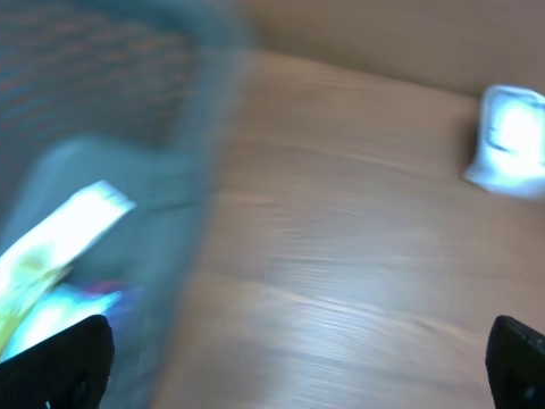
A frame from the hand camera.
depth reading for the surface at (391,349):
46.0 centimetres
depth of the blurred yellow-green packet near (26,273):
41.3 centimetres
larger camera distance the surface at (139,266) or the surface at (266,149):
the surface at (266,149)
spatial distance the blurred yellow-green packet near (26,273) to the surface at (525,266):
63.3 centimetres
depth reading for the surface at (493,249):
50.9 centimetres
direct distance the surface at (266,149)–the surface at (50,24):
31.6 centimetres
